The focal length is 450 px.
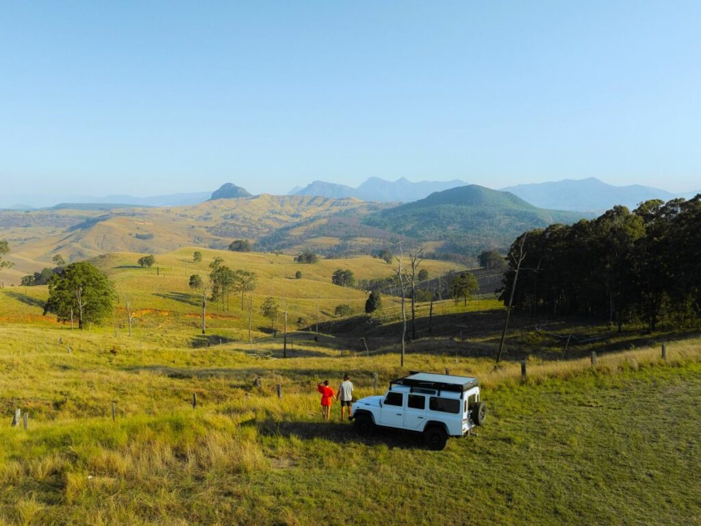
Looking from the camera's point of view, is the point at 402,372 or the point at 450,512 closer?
the point at 450,512

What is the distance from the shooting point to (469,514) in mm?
11312

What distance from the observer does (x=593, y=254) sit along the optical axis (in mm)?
57250

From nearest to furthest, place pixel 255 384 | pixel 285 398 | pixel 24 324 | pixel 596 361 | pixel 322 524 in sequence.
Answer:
pixel 322 524, pixel 285 398, pixel 596 361, pixel 255 384, pixel 24 324

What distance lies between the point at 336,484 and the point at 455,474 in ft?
11.9

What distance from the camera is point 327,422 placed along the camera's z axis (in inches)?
722

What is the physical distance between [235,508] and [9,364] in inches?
1347

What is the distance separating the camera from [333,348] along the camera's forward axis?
72.4 metres

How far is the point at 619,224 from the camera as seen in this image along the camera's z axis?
179ft

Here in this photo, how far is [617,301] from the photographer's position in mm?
56406

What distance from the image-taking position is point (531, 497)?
12.1 m

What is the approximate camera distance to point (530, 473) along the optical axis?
13516 mm

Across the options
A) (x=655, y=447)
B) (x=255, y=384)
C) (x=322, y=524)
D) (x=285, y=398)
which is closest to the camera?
(x=322, y=524)

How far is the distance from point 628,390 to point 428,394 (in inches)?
490

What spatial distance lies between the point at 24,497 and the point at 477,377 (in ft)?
72.0

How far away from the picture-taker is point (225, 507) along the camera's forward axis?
37.6 ft

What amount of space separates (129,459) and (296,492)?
556cm

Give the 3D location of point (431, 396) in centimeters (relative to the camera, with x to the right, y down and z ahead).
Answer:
(280, 460, 1545)

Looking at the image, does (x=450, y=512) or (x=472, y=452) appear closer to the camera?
(x=450, y=512)

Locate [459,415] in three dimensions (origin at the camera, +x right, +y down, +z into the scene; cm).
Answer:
(367, 511, 1502)

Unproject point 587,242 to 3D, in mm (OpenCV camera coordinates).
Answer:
(30603, -2694, 57719)

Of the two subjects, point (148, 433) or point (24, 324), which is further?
point (24, 324)

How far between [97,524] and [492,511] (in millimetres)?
9555
